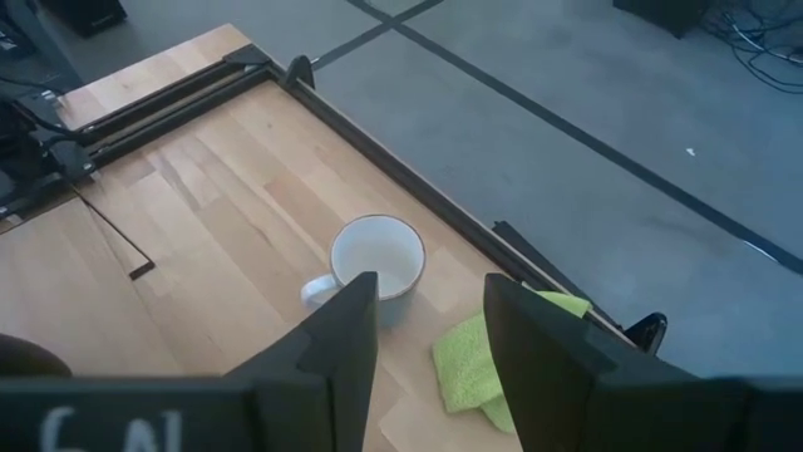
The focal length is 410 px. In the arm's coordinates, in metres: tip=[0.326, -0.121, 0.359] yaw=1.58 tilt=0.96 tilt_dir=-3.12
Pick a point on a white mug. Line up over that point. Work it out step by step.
White mug: at (378, 245)
Where the gripper would land: (415, 449)
Gap right in the picture ≈ -0.036 m
Gap up in the picture ≈ 0.167 m
Picture right, in the arm's axes = (cos(yaw), sin(yaw)) = (cos(1.58), sin(1.58)) = (-0.009, 1.000)
Picture up, in the arm's axes = (-sin(yaw), cos(yaw)) = (-1.000, -0.009)
Move = gap right × picture right + gap up × picture up = -0.036 × (-0.009, 1.000) + 0.167 × (-1.000, -0.009) = (-0.167, -0.038) m
New position = tip + move = (0.326, -0.121) + (-0.167, -0.038) = (0.159, -0.159) m
Length of the move = √((-0.167)² + (-0.038)²) = 0.171 m
Lined up to begin with (within 0.02 m)? 0.171 ≥ 0.02, so no
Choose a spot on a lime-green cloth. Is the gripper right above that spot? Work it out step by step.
Lime-green cloth: at (461, 349)
Where the gripper would land: (415, 449)
Gap right in the picture ≈ 0.049 m
Gap up in the picture ≈ 0.090 m
Picture right, in the arm's axes = (cos(yaw), sin(yaw)) = (cos(1.58), sin(1.58)) = (-0.009, 1.000)
Picture up, in the arm's axes = (-sin(yaw), cos(yaw)) = (-1.000, -0.009)
Move = gap right × picture right + gap up × picture up = 0.049 × (-0.009, 1.000) + 0.090 × (-1.000, -0.009) = (-0.090, 0.048) m
New position = tip + move = (0.326, -0.121) + (-0.090, 0.048) = (0.236, -0.073) m
Length of the move = √((-0.090)² + 0.048²) = 0.102 m
Lined up (within 0.02 m)? 0.102 ≥ 0.02, so no
